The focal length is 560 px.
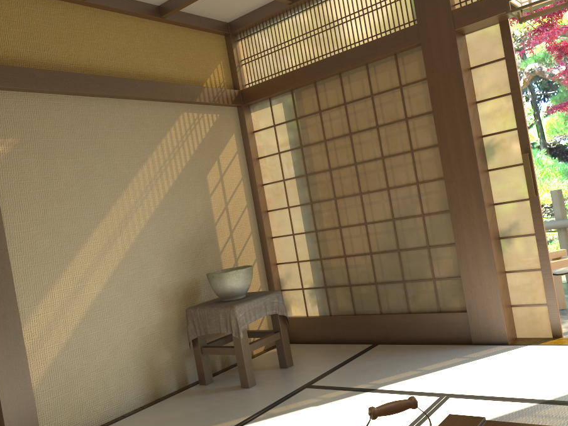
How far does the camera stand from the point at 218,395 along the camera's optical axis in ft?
12.7

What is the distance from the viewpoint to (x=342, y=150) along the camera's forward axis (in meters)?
4.64

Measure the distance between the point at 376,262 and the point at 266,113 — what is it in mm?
1692

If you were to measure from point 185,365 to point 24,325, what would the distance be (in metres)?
1.31

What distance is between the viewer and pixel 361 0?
4397mm

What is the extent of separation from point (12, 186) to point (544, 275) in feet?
11.7

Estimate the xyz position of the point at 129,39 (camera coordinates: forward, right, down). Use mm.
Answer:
(4341, -1192, -1333)

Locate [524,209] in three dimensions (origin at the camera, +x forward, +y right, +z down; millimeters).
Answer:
(3896, 1698, -22)

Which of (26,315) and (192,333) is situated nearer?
(26,315)

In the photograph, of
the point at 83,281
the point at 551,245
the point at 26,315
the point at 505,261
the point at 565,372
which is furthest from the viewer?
the point at 551,245

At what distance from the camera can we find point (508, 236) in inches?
157

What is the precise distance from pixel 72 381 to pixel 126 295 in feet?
2.23

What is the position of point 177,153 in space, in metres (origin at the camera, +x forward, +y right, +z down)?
(4.56, -0.86, -0.49)

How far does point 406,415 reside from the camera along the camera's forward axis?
292 cm

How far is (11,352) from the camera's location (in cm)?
327

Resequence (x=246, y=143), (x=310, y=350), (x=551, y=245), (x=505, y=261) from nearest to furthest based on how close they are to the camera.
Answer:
1. (x=505, y=261)
2. (x=310, y=350)
3. (x=246, y=143)
4. (x=551, y=245)

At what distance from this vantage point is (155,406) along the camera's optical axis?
388 centimetres

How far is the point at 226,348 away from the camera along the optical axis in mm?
4019

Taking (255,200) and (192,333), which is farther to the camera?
(255,200)

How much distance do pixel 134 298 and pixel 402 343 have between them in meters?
2.10

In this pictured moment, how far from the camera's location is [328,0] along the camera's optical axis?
4.58 meters

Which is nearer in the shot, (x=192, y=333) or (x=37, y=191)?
(x=37, y=191)

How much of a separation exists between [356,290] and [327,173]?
1019 millimetres
